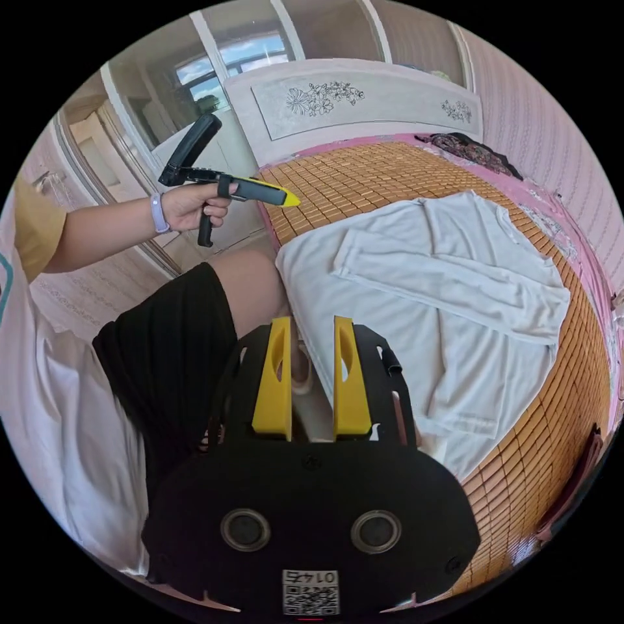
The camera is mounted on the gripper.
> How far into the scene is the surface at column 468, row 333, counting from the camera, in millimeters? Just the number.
179
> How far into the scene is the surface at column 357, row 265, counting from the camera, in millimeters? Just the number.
259
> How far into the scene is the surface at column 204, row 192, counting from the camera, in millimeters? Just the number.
188
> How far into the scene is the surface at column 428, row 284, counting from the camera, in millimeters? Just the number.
221
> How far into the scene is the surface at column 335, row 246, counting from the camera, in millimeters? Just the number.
288
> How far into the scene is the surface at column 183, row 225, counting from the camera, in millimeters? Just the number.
216
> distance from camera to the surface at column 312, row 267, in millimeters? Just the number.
278
